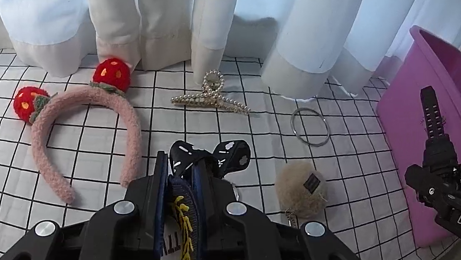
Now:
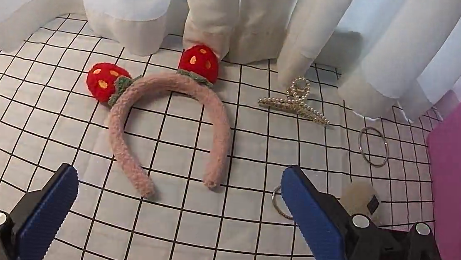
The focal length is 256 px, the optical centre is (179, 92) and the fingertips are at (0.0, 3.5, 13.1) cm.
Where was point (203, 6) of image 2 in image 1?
[104, 19]
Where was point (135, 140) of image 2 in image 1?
[58, 152]
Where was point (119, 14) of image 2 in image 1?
[35, 40]
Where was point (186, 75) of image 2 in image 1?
[96, 86]
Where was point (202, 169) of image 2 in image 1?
[119, 172]
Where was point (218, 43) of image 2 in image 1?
[126, 53]
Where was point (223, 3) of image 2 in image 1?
[119, 12]
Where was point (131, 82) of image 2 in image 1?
[48, 99]
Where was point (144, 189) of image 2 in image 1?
[63, 195]
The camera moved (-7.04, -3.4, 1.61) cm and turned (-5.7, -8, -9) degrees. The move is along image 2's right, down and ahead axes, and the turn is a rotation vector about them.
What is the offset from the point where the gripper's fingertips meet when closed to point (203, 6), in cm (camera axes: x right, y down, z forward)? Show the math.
In image 1: (104, 19)
Lens distortion: too large to triangulate
Estimated depth ~ 30.9 cm
Right of the camera ~ 3.1 cm
Down from the camera ~ -10.9 cm
From the fingertips = (right, down, depth) - fingertips = (3.1, -10.9, 30.9) - (0.0, 3.5, 13.1) = (3.1, -14.4, 17.8) cm
Would the fingertips close on that exact spot? no
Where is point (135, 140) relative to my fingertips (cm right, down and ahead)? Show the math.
In image 1: (58, 152)
Lens distortion: too large to triangulate
Estimated depth ~ 31.4 cm
Right of the camera = (x - centre x) * depth / focal length = (135 - 179) * 31.4 / 256 = -5.4 cm
Down from the camera = (y - centre y) * depth / focal length = (140 - 92) * 31.4 / 256 = 5.9 cm
From the fingertips = (right, down, depth) - fingertips = (-5.4, 5.9, 31.4) - (0.0, 3.5, 13.1) = (-5.4, 2.4, 18.3) cm
Would the fingertips close on that exact spot? no
